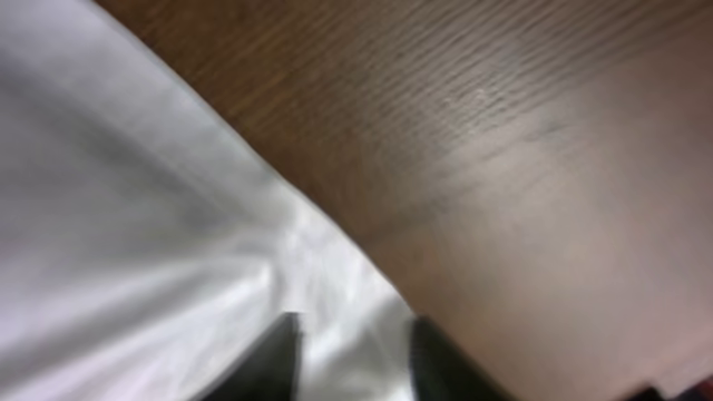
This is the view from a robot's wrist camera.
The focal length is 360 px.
Straight-line range from the fingertips to the white fabric at (167, 245): 2.3 in.
